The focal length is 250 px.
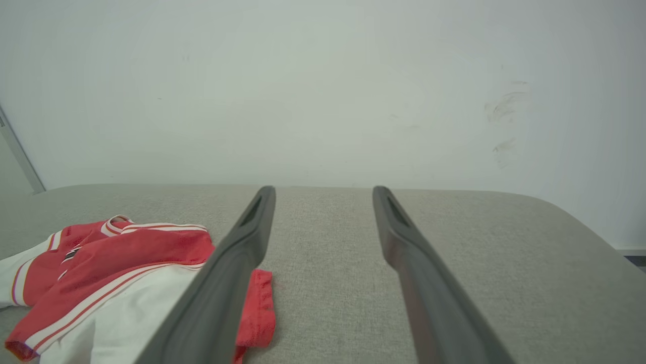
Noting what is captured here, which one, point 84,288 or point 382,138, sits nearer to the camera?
point 84,288

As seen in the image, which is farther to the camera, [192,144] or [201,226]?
[192,144]

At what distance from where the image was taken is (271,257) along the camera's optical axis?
289 millimetres

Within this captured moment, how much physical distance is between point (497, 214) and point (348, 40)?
0.44m

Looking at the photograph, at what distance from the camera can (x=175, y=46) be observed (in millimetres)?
572

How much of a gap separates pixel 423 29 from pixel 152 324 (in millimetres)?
617

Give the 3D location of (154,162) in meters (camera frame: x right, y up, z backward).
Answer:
(-0.500, 0.050, -0.719)

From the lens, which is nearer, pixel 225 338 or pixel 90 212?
pixel 225 338

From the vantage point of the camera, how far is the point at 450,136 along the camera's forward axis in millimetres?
574

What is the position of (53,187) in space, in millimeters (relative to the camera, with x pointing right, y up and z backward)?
(-967, -31, -835)

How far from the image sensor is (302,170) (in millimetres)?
663

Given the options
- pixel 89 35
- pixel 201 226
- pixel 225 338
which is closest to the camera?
pixel 225 338

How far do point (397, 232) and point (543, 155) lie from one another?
69.8 centimetres

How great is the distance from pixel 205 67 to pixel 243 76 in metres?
0.10

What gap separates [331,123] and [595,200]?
705 millimetres

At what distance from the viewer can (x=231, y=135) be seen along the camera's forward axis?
0.65 metres

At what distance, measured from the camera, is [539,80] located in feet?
1.64

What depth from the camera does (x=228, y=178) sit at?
2.305 feet

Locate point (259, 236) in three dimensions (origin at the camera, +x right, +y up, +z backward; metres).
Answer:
(-0.021, -0.019, -0.082)

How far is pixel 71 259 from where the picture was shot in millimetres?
224

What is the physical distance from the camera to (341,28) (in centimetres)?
51.3

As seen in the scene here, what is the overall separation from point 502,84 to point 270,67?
51.1 centimetres

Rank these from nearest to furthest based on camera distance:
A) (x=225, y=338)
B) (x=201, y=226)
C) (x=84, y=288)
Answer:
(x=225, y=338)
(x=84, y=288)
(x=201, y=226)
